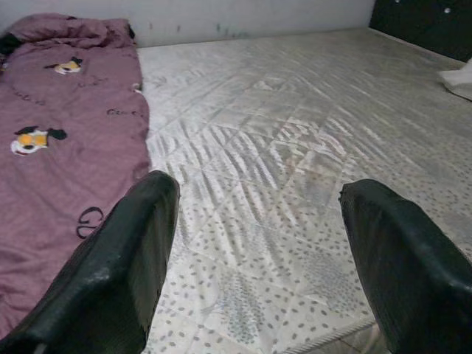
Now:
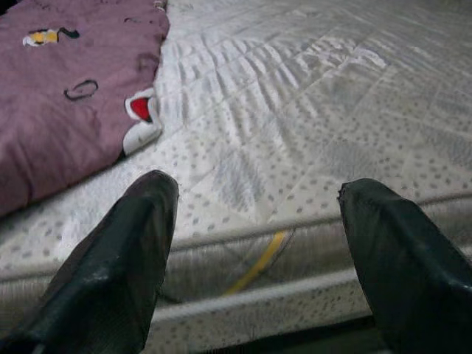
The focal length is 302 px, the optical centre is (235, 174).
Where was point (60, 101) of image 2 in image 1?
hidden
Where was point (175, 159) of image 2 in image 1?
[185, 290]
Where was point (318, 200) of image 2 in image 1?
[307, 324]
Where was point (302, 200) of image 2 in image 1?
[295, 324]
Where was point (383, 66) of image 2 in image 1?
[344, 154]
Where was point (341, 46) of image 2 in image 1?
[306, 131]
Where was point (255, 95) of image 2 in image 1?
[241, 201]
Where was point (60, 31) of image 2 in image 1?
[49, 134]
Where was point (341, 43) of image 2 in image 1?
[306, 127]
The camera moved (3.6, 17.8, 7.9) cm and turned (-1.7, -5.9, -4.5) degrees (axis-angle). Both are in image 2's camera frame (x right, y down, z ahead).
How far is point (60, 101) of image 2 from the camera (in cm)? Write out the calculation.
Same point in image 1: hidden, so can't triangulate
Depth by eye ≈ 36.8 cm
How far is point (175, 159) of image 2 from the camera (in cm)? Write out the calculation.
Same point in image 1: (185, 290)
Lens distortion: small
Without the rotation = (185, 290) rotated by (1.7, 5.9, 4.5) degrees = (209, 275)
Parallax in y = 275 − 159 = 116 px
Pixels from centre = 275 − 174 = 101 px
Depth = (focal length × move down − pixels from centre × move ahead) ÷ parallax = (302 × 17.8 − 101 × 7.9) ÷ 116 = (5375.6 − 797.9) ÷ 116 = 4577.7 ÷ 116 = 39.5 cm
